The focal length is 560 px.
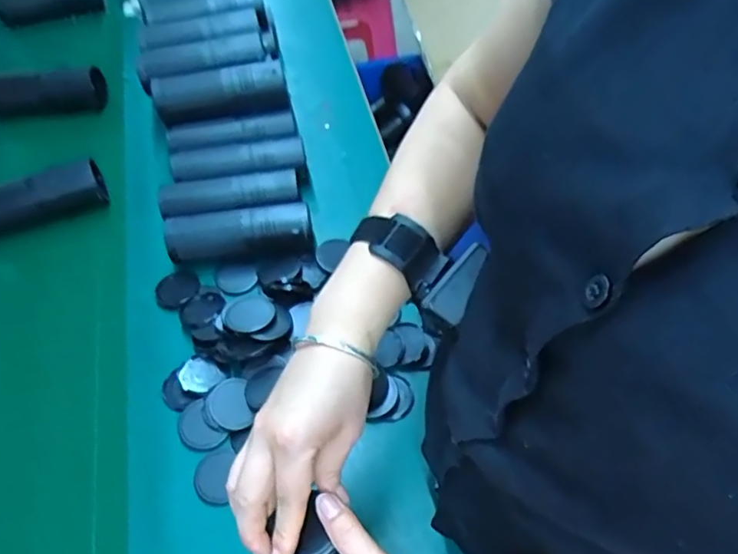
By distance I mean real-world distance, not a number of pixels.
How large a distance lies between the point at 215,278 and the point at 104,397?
1.125 ft

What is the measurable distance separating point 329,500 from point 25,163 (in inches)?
35.41

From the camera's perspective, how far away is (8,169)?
0.997 meters

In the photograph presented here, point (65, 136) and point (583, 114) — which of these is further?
point (65, 136)

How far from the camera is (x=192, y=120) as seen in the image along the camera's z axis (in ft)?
2.467

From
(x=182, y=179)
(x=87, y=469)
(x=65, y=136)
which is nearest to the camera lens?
(x=182, y=179)

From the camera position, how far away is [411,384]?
1.909 feet

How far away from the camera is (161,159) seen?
788 mm

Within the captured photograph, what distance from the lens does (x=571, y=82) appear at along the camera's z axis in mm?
207

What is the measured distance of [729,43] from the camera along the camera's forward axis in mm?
169

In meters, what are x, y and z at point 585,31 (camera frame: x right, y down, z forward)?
(0.079, -0.088, 0.204)

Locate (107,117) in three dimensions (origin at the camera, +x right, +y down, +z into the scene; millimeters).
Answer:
(-410, -248, 931)

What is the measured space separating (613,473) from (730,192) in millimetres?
95

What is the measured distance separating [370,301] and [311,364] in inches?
2.19

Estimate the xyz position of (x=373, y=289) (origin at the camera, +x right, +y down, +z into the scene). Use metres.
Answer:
(0.003, 0.009, 0.373)

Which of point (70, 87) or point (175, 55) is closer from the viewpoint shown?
point (175, 55)

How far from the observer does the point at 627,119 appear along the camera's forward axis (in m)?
0.191

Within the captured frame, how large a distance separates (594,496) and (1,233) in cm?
79.0

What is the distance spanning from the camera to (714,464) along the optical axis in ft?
0.481

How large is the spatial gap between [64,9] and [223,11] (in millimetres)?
394

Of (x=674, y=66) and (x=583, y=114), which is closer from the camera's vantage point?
(x=674, y=66)

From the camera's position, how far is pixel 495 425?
27.5 cm

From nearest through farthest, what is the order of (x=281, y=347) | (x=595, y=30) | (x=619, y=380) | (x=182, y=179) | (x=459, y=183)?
(x=619, y=380) < (x=595, y=30) < (x=459, y=183) < (x=281, y=347) < (x=182, y=179)
